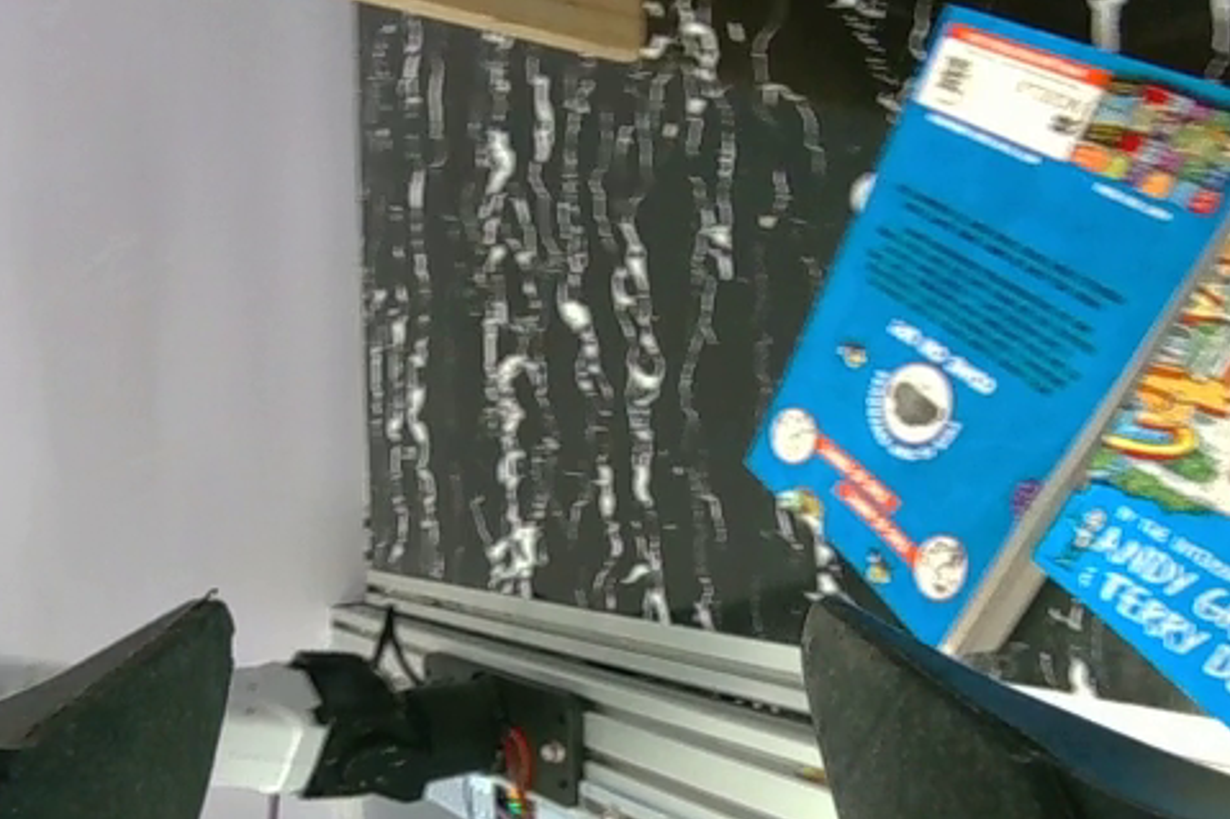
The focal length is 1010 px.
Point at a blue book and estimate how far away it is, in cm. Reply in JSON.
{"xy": [1061, 178], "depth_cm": 32.4}
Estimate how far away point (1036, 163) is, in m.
0.33
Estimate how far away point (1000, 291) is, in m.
0.34
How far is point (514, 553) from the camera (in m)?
0.67
